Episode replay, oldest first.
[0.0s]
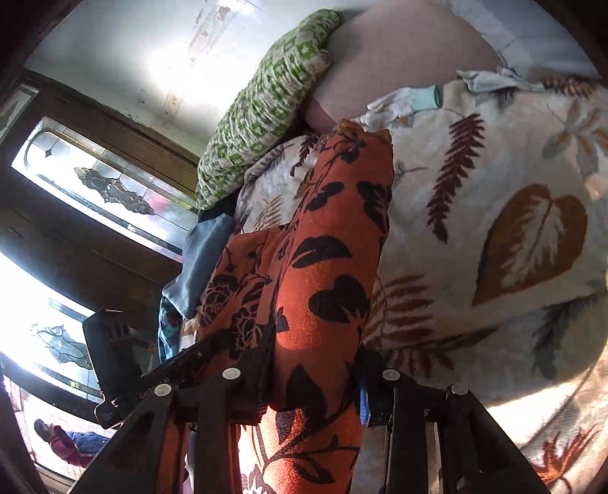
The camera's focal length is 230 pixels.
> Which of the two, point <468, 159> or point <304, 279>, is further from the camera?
point <468, 159>
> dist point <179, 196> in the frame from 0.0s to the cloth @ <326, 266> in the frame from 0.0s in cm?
130.8 cm
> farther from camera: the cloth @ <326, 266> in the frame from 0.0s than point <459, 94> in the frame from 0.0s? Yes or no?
no
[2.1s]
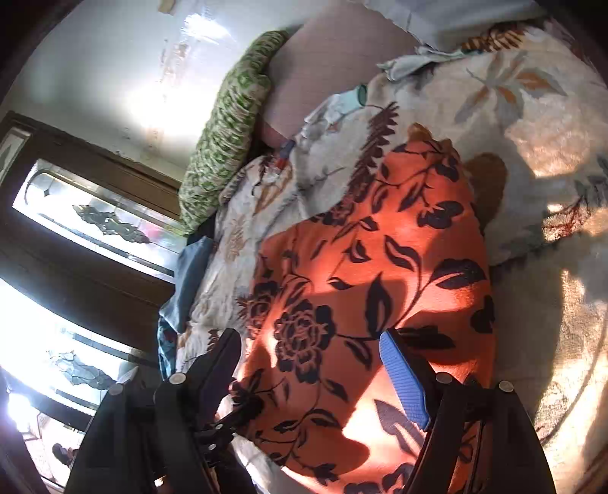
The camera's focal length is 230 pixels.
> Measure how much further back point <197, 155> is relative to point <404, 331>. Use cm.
53.3 cm
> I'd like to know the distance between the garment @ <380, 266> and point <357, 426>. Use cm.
9.8 cm
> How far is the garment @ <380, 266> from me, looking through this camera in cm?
13.9 cm
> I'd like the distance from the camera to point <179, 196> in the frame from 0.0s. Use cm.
112.2 cm
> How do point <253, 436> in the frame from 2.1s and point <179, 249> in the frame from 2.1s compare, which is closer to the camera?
point <253, 436> in the frame from 2.1s
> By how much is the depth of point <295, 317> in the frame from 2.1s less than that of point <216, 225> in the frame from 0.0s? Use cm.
48.0 cm
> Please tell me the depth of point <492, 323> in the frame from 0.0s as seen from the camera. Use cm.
15.6 cm
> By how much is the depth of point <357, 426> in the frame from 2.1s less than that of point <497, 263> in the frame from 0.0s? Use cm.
6.2 cm
